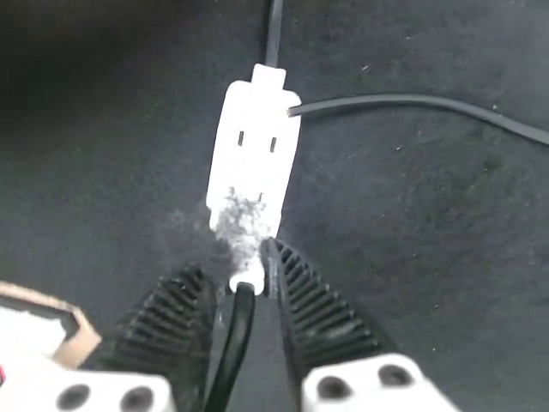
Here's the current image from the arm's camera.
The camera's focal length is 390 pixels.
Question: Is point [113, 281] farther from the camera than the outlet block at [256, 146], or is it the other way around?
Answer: Point [113, 281].

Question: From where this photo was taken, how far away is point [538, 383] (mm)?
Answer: 227 mm.

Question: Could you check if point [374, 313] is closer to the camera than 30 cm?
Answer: Yes.

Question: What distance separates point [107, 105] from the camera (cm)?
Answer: 15.4 cm.

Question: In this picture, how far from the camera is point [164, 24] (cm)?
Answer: 14.1 cm.

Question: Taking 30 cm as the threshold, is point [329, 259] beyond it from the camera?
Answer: No.

